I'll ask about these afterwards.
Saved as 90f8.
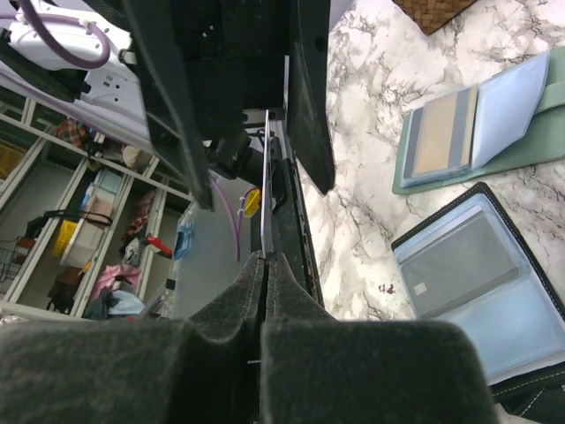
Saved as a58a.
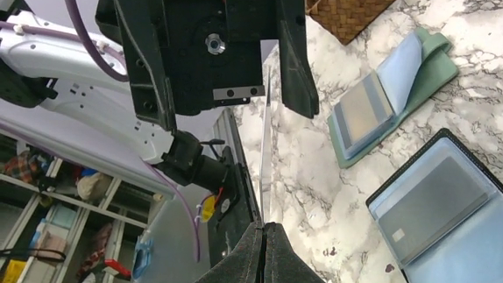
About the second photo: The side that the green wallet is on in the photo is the right.
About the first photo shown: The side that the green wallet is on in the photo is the right.
